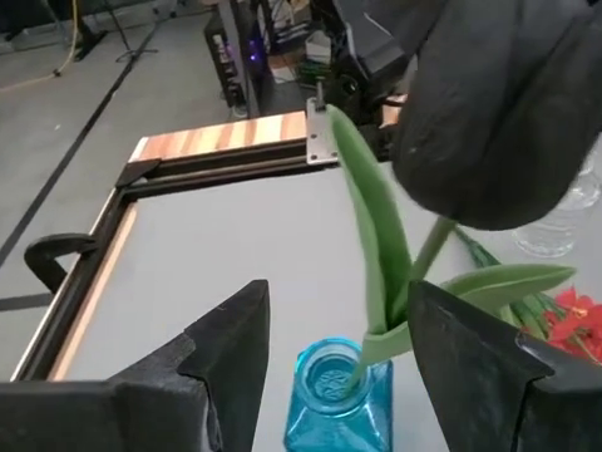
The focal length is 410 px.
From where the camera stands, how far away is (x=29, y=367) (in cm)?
41.4

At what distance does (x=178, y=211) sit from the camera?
56.9 cm

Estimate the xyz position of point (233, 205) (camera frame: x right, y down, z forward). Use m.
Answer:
(-0.092, -0.028, 0.555)

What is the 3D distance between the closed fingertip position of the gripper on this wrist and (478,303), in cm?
3.9

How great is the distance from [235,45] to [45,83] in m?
2.67

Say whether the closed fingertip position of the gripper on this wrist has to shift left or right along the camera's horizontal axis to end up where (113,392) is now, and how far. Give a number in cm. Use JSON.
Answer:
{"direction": "left", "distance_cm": 2.6}

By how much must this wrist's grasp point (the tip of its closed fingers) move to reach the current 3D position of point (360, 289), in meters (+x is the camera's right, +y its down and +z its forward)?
(0.052, 0.046, 0.314)

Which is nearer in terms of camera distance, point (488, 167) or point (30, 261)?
point (488, 167)

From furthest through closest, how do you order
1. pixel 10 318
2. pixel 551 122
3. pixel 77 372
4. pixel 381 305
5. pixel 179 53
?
pixel 179 53 → pixel 10 318 → pixel 77 372 → pixel 381 305 → pixel 551 122

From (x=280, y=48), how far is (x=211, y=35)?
42.4cm

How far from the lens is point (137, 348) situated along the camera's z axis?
42.3cm

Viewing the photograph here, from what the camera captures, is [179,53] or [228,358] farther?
[179,53]

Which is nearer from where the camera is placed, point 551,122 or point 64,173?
point 551,122

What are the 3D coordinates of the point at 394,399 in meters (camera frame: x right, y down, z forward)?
(0.079, 0.146, 0.339)

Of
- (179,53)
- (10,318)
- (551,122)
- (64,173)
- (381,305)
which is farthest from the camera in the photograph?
(179,53)

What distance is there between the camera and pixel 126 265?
20.24 inches

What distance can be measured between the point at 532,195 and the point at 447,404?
0.04m

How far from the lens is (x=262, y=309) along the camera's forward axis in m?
0.09

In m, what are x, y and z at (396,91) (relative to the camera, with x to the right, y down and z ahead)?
(0.120, -0.169, 0.511)

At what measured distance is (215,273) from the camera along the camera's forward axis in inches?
18.80

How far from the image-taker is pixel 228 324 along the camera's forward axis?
78 millimetres

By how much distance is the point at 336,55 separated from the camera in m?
0.48

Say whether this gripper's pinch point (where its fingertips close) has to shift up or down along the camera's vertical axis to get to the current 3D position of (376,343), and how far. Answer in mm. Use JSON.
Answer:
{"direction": "down", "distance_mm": 21}

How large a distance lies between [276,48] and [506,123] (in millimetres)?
2599

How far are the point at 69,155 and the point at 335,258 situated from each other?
263.4 centimetres

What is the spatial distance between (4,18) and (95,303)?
5153mm

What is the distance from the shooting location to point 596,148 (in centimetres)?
50.5
